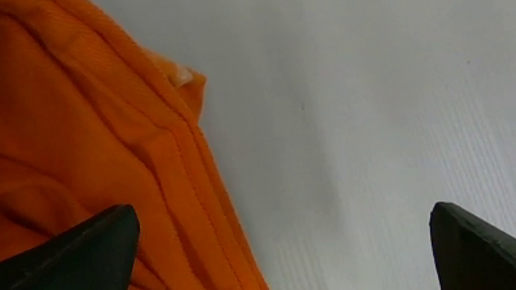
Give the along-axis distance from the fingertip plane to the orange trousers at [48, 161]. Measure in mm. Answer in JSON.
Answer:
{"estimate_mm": 48}
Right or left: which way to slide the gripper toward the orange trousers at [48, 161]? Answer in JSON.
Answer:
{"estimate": "left"}
